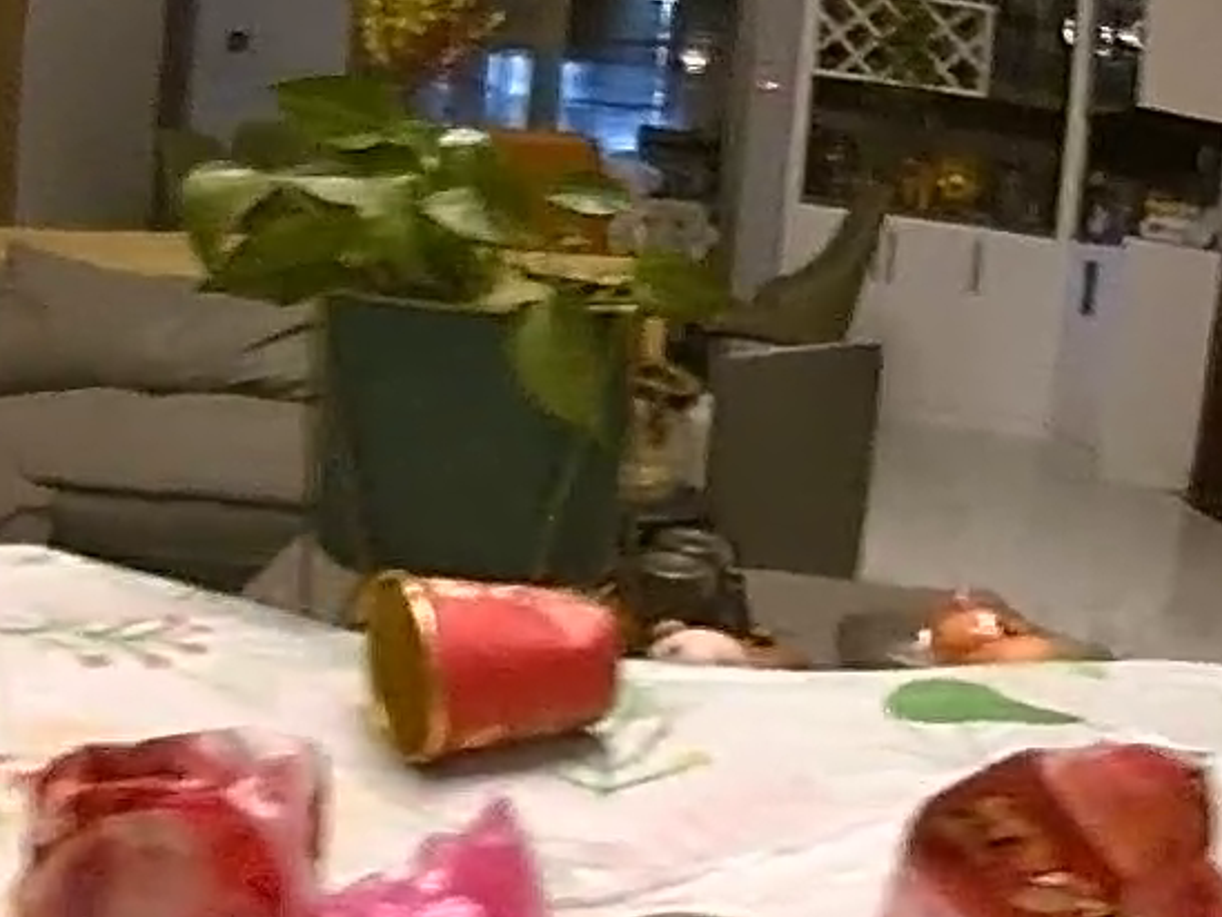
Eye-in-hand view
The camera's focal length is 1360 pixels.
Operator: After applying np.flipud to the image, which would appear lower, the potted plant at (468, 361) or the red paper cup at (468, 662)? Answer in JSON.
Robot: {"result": "the potted plant"}
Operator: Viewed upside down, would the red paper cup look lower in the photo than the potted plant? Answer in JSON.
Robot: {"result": "no"}
